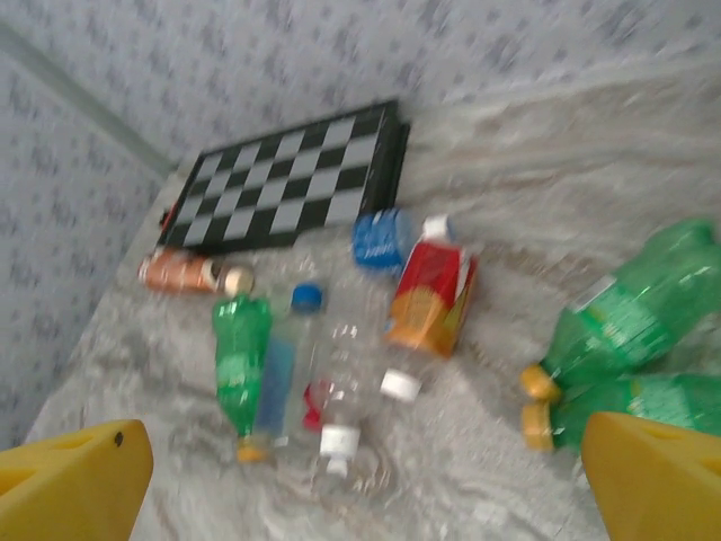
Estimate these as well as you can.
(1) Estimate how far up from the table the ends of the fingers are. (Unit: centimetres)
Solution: The tips are 26.7 cm up.
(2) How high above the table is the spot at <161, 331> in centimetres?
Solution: Its height is 0.0 cm.
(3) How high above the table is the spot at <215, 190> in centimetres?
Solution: It's 4.1 cm up.
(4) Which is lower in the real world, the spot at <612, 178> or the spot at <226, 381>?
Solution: It's the spot at <612, 178>.
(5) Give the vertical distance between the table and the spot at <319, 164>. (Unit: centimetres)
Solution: It's 4.1 cm up.
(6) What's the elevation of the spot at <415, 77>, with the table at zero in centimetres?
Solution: It's 3.4 cm up.
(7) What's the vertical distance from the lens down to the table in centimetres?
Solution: The camera is at 35.4 cm.
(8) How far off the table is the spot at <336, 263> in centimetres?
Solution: Its height is 5.2 cm.
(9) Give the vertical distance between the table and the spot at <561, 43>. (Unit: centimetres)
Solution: It's 2.9 cm up.
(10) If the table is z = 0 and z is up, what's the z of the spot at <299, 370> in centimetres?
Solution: It's 4.4 cm up.
